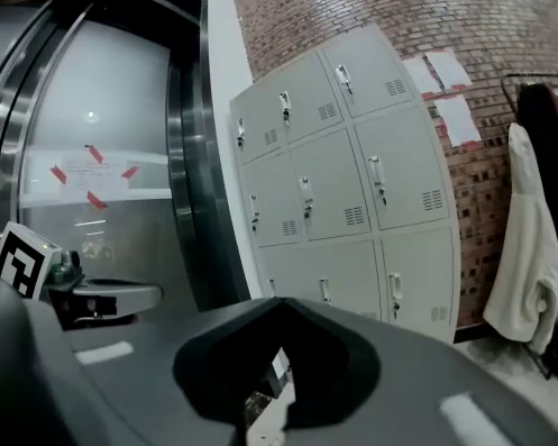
1. Which is more close to camera, the spot at (430, 127) or the spot at (284, 84)? Tell me briefly.
The closer one is the spot at (430, 127).
2. Which is more close to camera, the spot at (172, 274) or the spot at (217, 93)? Tell me briefly.
The closer one is the spot at (172, 274).
3. Which is more close to camera, the spot at (376, 317) or the spot at (200, 112)? Tell me briefly.
The closer one is the spot at (376, 317).
4. Could you work out the distance between the spot at (430, 127) and the spot at (217, 93)? Tell me briefly.
The distance is about 112.4 cm.
5. Say the depth of the spot at (396, 130). Tell me briefly.
It's roughly 48.5 cm from the lens.
6. What distance is there between the spot at (172, 274) and the spot at (200, 112)? Tell me briefly.
Roughly 80.8 cm in a straight line.
